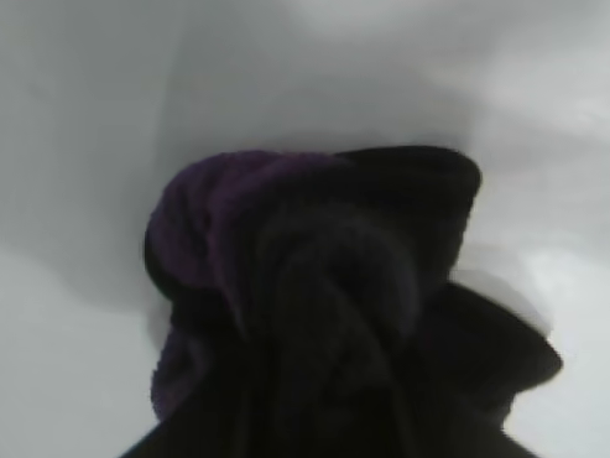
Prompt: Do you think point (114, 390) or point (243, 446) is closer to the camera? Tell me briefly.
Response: Going with point (243, 446).

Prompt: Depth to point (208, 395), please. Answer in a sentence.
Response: It's roughly 90 millimetres from the lens.

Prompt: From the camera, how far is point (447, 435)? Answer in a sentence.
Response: It's about 79 millimetres away.

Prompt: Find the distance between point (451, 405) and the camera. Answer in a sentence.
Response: I'd estimate 87 millimetres.

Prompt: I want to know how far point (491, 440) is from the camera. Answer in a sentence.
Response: That's 78 millimetres.

